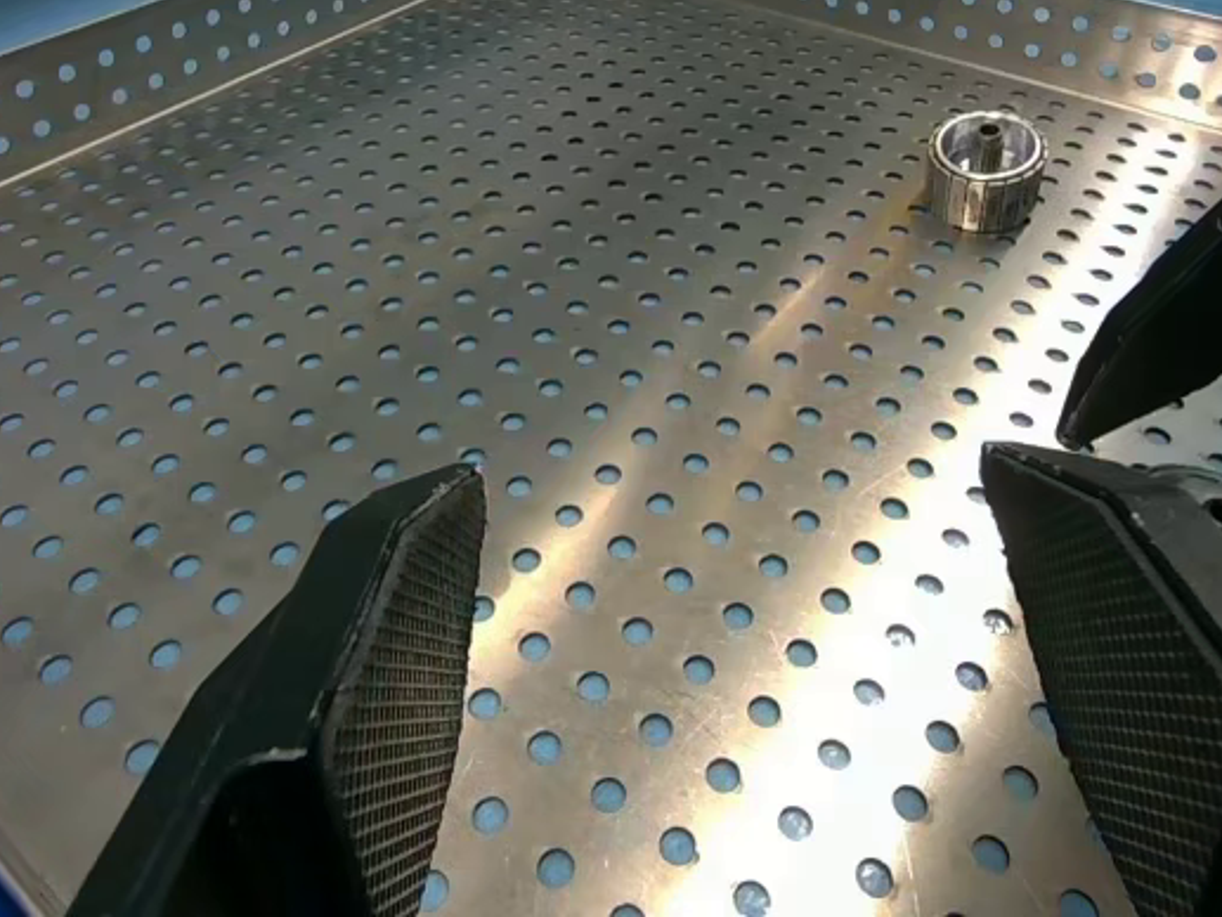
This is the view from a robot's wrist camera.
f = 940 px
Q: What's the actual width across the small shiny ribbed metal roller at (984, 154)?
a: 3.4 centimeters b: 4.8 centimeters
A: a
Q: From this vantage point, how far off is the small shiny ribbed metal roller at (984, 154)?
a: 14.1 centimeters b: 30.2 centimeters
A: b
